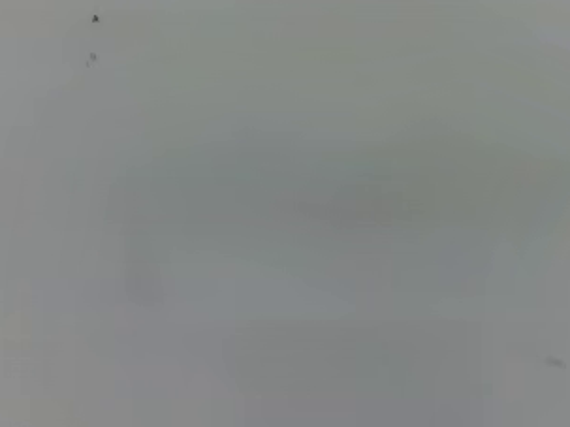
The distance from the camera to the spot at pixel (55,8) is 56 centimeters.
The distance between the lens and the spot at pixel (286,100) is 53 centimeters.
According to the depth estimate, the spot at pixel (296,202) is 51 centimeters from the camera.
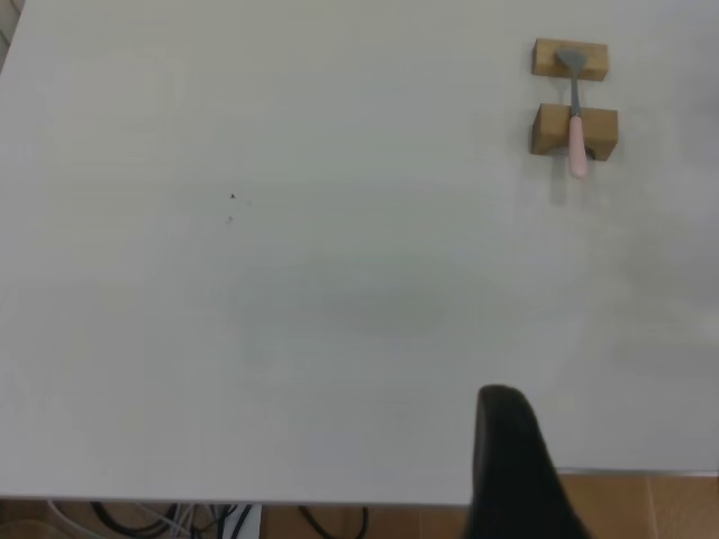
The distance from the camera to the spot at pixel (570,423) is 47 centimeters.
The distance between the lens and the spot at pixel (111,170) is 56 centimeters.
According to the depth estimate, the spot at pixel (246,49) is 62 centimeters from the camera.
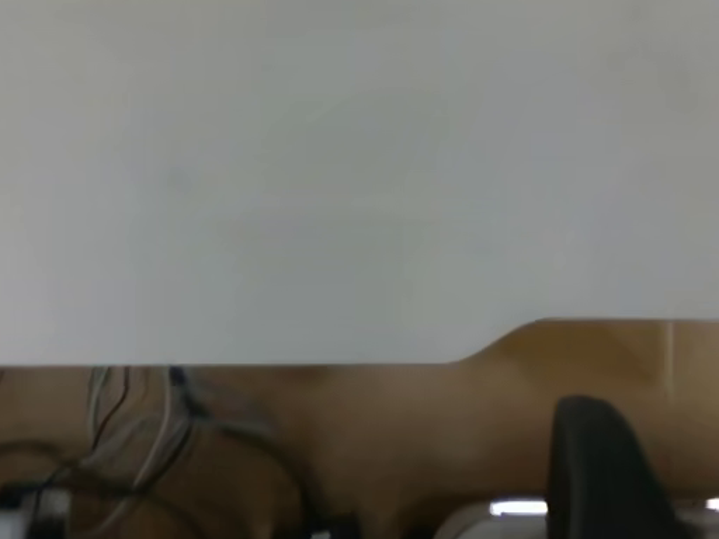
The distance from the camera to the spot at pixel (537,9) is 49 centimeters.
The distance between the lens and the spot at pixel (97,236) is 47 centimeters.
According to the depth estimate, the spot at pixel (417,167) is 48 centimeters from the camera.
